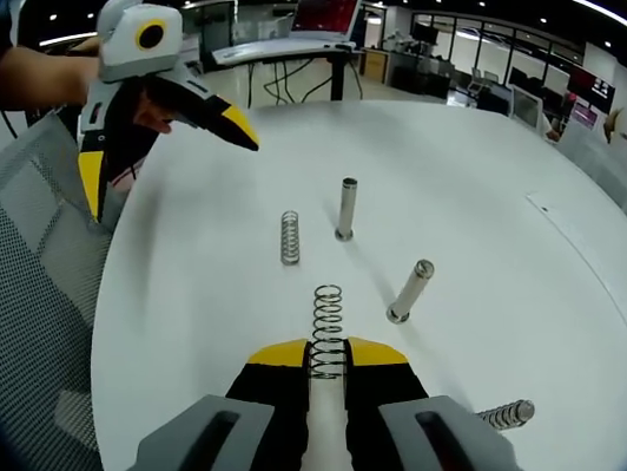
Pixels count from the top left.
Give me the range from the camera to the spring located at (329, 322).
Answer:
16.6 centimeters
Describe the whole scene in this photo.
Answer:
A gripper with yellow-tipped jaws reaches over a white table where metal springs and pins are laid out. Another similar gripper is held by a person on the left, next to a grey mesh chair. An office with screens, desks and large windows is in the background.
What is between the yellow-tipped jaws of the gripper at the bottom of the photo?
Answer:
A metal coil spring
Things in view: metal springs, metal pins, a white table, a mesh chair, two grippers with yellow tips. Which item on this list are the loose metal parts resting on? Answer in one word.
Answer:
Table
